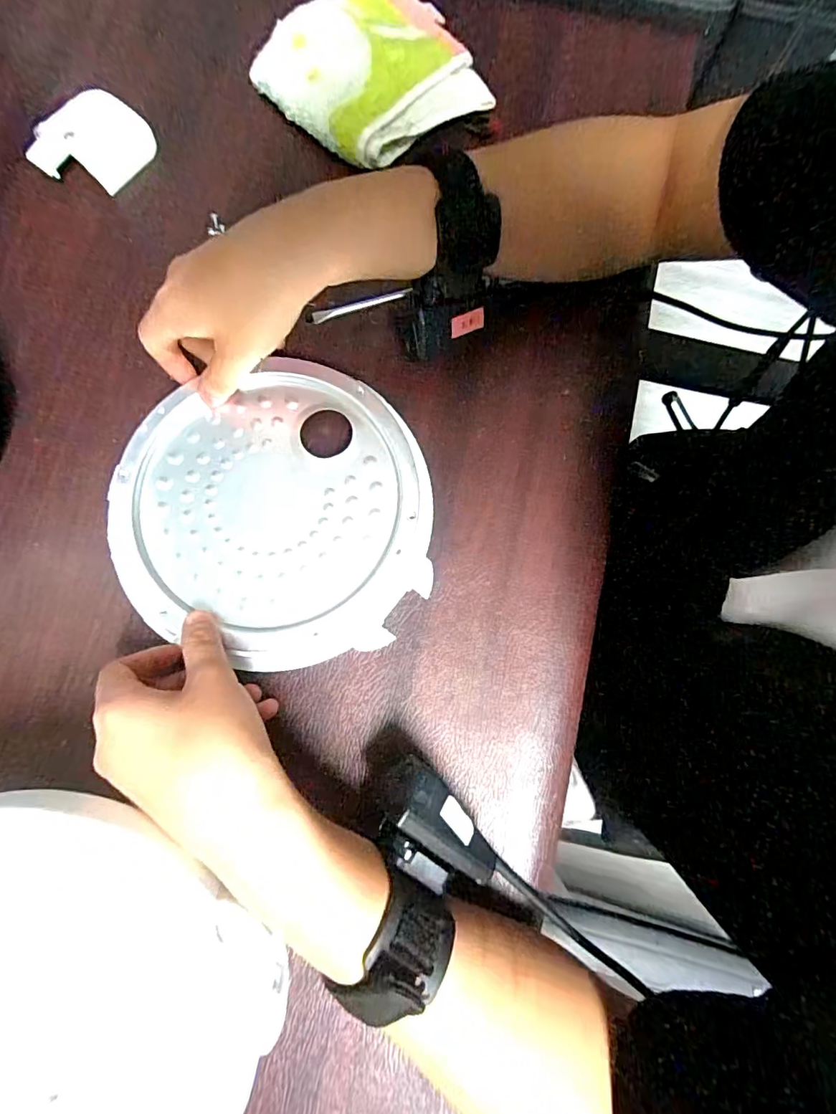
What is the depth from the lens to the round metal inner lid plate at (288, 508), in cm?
30.9
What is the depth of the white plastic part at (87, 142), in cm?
36.0
